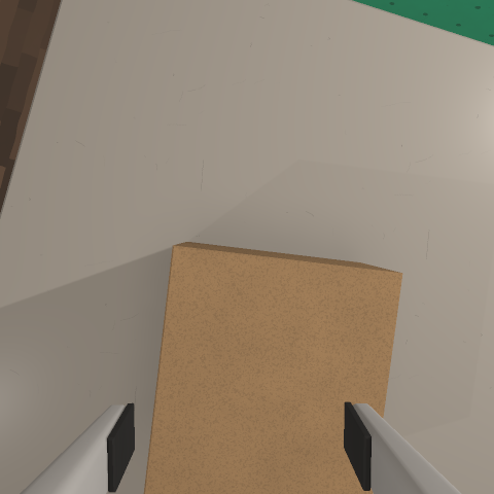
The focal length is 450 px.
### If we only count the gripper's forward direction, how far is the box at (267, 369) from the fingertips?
That'd be 10.0cm.

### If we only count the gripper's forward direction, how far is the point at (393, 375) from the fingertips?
That'd be 17.4cm.

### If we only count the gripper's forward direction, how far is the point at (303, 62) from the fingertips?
That'd be 17.9cm.

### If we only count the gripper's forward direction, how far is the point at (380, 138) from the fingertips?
That'd be 17.8cm.

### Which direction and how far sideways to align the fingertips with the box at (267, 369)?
Should be 1.4cm right.

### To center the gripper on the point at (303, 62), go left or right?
Right!

